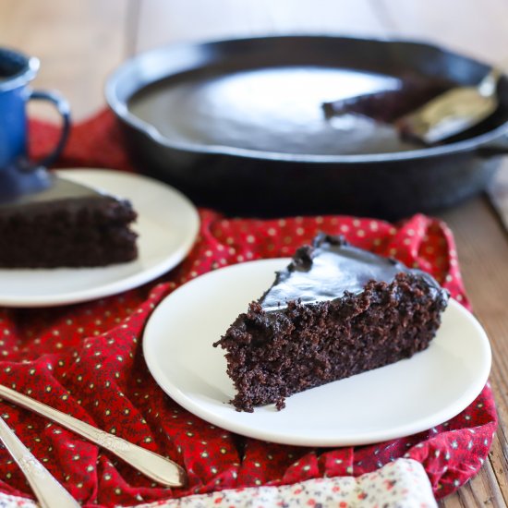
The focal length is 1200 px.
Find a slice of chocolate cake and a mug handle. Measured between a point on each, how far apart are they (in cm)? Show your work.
Slice of chocolate cake: pixel (330, 321), depth ≈ 64.9 cm
Mug handle: pixel (65, 119), depth ≈ 86.4 cm
Offset across the image ≈ 22.2 cm
Depth offset = 86.4 - 64.9 = 21.5 cm
Distance = √(offset across the image² + depth offset²) = √(22.2² + 21.5²) = 30.9 cm
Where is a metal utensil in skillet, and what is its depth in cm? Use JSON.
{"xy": [452, 111], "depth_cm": 87.1}
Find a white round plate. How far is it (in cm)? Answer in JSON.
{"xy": [320, 405], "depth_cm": 62.9}
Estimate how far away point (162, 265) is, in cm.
74.1
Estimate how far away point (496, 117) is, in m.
0.875
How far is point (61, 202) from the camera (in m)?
0.759
